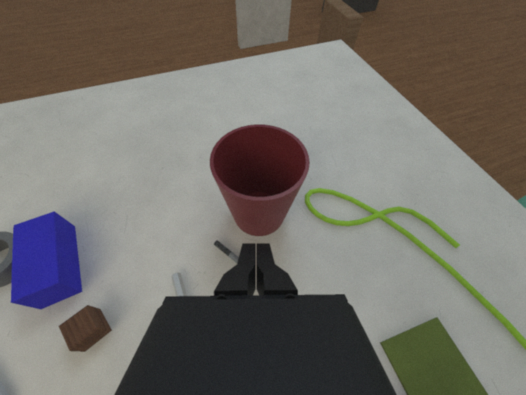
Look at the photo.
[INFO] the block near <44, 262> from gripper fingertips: 17.8 cm.
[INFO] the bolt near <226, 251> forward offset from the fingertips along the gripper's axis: 5.3 cm.
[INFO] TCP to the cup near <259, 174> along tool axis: 9.5 cm.
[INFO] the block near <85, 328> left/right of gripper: Left.
